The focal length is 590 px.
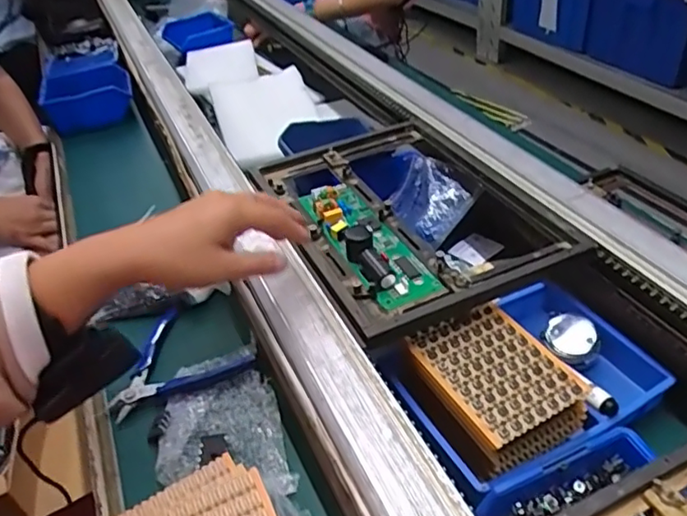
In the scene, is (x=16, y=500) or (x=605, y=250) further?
(x=16, y=500)

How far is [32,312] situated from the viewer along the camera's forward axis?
1.192 feet

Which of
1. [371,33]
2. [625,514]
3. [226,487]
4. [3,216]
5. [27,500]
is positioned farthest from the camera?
[371,33]

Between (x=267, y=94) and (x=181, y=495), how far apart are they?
0.85 metres

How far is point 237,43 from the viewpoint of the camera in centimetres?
130.8

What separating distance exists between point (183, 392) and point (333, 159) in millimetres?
323

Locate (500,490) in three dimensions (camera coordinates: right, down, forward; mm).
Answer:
(104, 154, 393)

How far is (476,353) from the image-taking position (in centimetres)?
46.4

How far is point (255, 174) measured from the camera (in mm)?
670

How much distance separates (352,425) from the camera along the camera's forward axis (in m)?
0.38

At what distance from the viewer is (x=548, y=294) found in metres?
0.57

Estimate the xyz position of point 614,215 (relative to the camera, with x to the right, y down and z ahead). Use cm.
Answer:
(24.2, -3.8, 53.1)

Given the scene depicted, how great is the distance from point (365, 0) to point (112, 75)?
65.2cm

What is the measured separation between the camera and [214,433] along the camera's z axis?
0.45 meters

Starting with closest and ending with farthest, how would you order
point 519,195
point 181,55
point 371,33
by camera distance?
point 519,195
point 181,55
point 371,33

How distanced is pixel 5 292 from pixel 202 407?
0.602 ft

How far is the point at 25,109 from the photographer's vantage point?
51.77 inches

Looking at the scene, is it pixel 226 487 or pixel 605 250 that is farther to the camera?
pixel 605 250

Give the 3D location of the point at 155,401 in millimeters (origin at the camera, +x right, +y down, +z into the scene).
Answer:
(-156, 119, 493)

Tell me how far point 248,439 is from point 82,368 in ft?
0.43

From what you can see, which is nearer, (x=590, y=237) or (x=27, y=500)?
(x=590, y=237)

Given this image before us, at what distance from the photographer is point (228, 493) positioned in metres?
0.40

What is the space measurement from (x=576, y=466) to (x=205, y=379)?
29.5 centimetres
